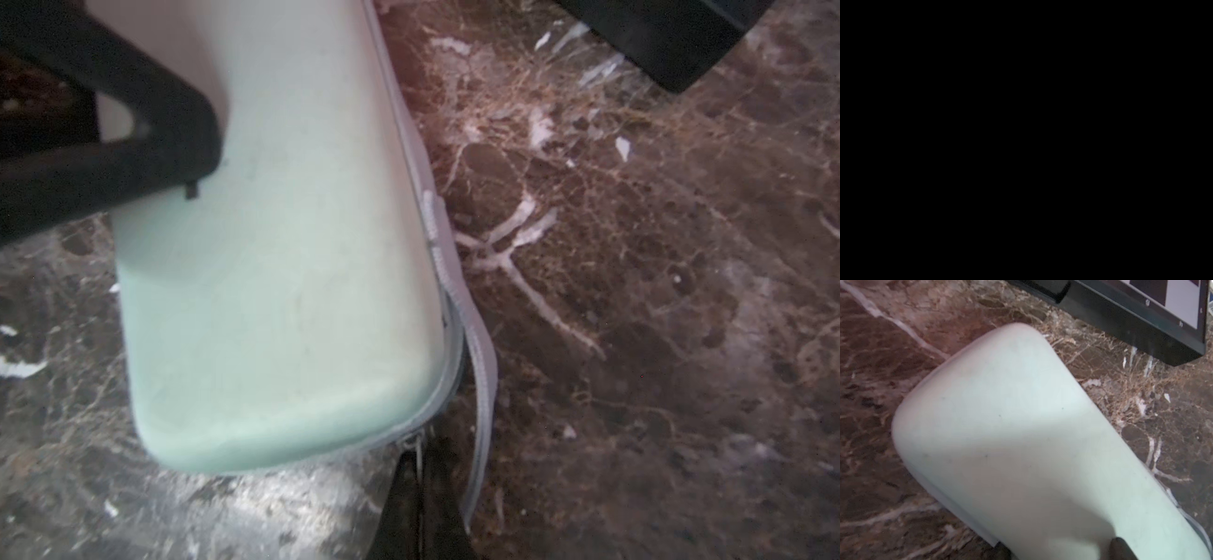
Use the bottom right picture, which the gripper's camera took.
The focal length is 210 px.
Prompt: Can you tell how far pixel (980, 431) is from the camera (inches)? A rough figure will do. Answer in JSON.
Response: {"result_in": 3}

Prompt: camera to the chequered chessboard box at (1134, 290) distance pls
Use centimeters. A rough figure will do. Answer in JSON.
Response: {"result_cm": 13}

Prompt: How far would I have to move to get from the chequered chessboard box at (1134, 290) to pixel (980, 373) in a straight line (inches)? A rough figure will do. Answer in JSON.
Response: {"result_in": 4}

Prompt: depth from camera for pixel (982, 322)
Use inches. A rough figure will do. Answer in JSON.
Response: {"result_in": 5}

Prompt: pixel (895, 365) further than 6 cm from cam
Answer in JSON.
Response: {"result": true}

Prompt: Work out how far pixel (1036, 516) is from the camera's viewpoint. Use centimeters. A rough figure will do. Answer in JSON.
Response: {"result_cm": 8}

